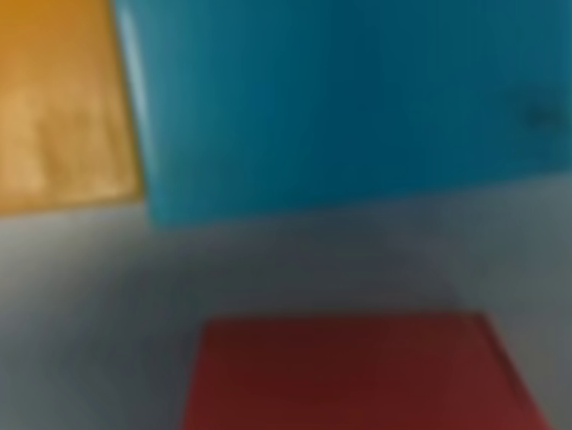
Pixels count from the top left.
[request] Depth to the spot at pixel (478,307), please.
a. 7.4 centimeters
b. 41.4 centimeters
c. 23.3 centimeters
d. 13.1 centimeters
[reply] d.
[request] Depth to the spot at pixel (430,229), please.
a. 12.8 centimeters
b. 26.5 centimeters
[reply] a.
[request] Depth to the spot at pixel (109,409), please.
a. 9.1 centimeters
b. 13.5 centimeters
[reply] b.
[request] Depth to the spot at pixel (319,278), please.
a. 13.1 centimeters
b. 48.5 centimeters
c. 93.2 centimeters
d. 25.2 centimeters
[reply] a.
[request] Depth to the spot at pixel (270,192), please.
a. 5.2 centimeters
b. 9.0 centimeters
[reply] b.
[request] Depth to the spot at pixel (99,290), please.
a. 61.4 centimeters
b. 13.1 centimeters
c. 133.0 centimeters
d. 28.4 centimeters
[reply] b.
